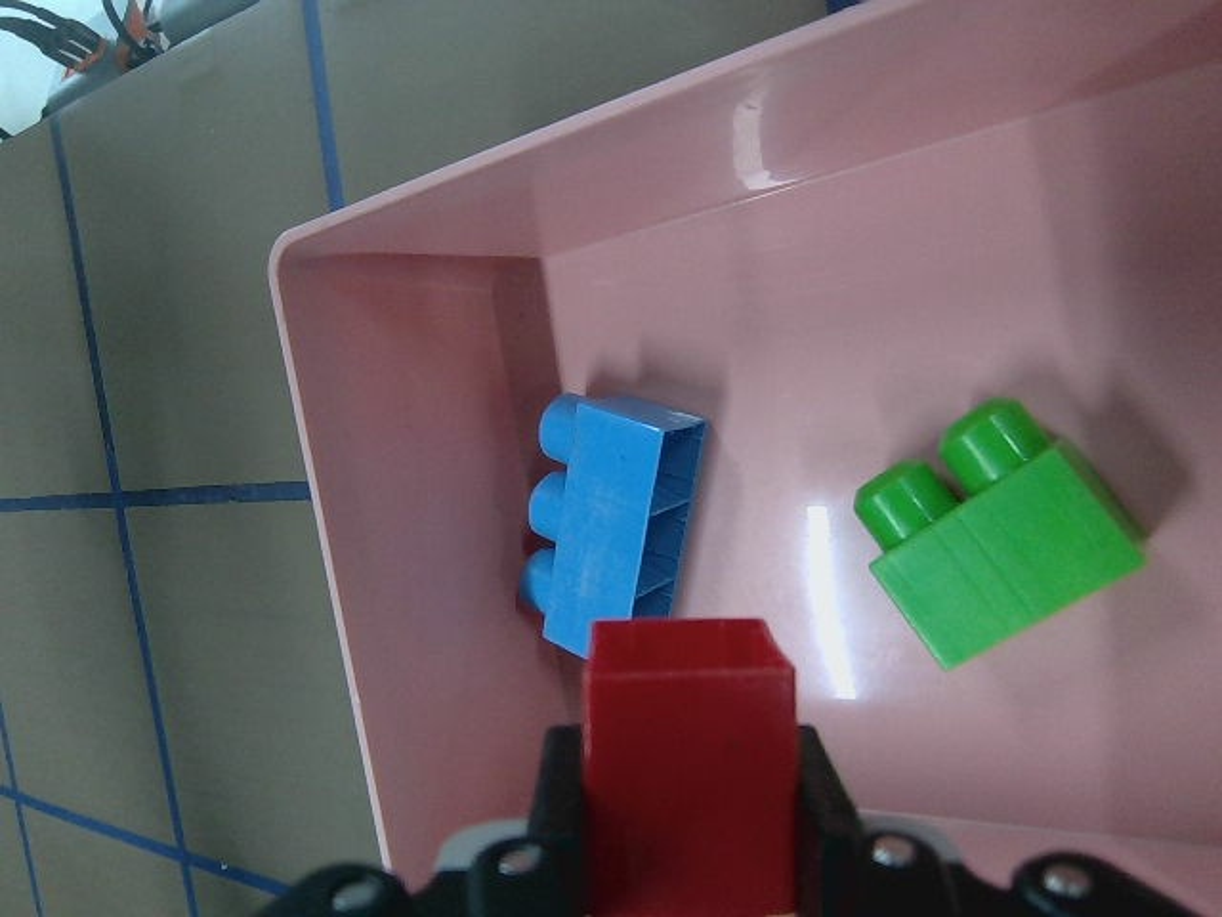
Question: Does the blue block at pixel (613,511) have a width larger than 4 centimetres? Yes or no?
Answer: yes

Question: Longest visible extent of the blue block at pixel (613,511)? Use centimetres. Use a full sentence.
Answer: The real-world length of the blue block at pixel (613,511) comes to approximately 9.8 centimetres.

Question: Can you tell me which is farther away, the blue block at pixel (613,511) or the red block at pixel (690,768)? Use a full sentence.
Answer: Of the blue block at pixel (613,511) and the red block at pixel (690,768), the more remote from the camera is the blue block.

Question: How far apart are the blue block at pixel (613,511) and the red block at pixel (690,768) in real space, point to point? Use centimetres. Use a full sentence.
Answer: The distance of the blue block at pixel (613,511) from the red block at pixel (690,768) is about 18.8 centimetres.

